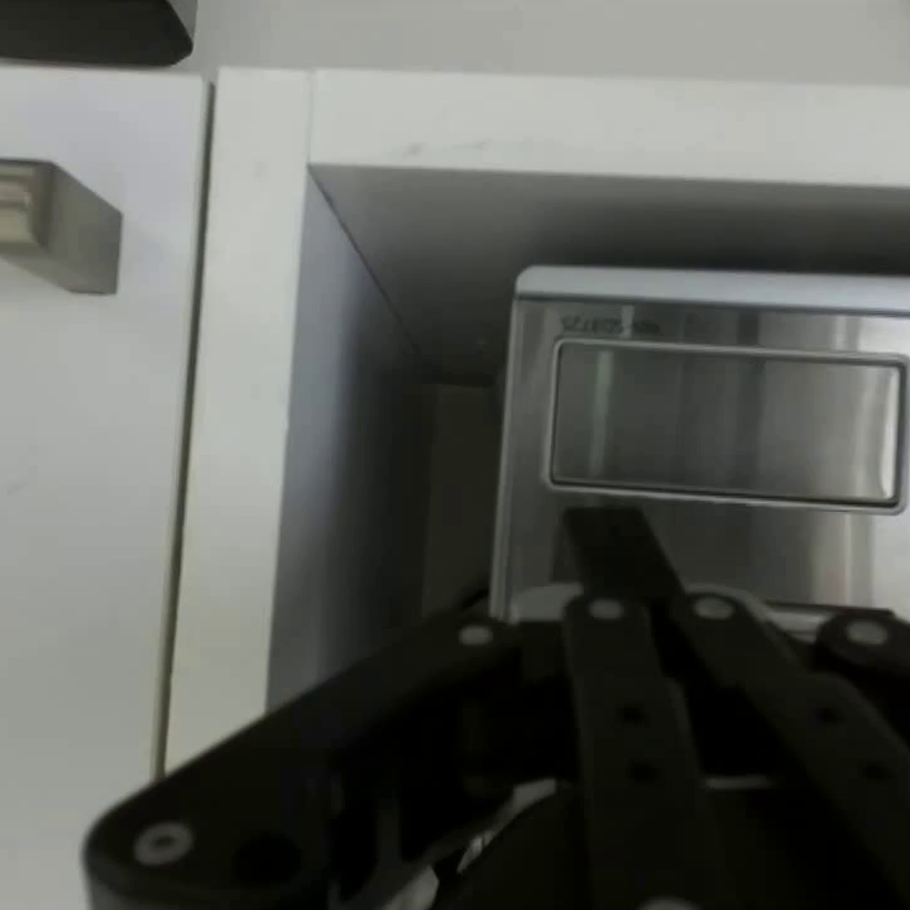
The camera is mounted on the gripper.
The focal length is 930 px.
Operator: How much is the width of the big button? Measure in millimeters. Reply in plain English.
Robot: Looks like 30mm.
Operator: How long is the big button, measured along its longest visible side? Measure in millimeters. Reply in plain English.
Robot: Roughly 70mm.
